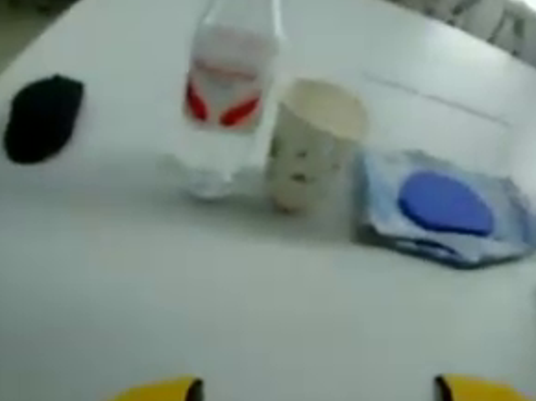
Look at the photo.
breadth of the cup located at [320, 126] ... 5 centimeters
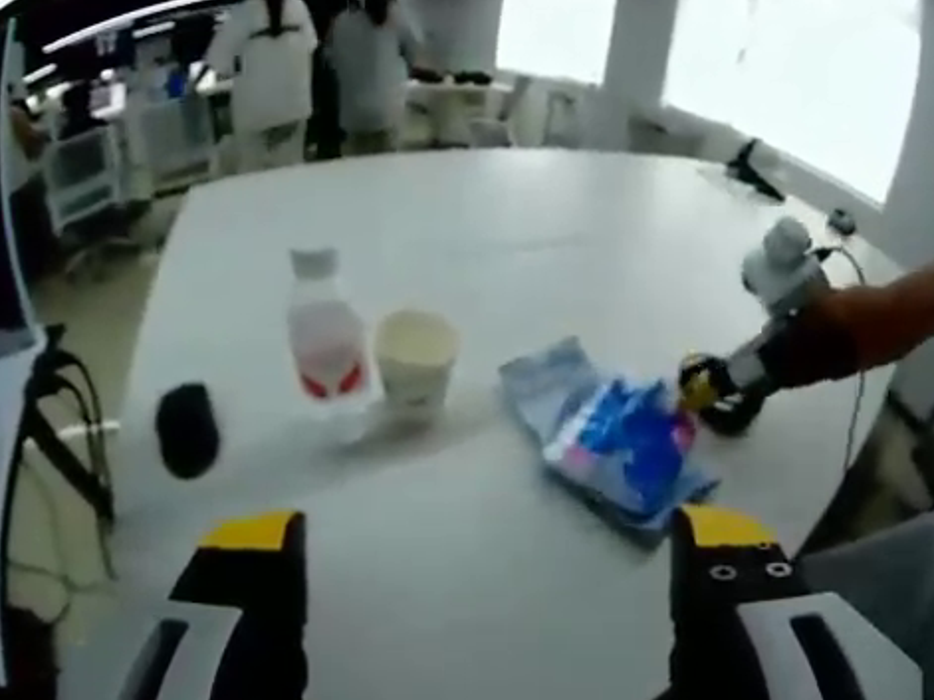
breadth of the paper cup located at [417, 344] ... 6 centimeters
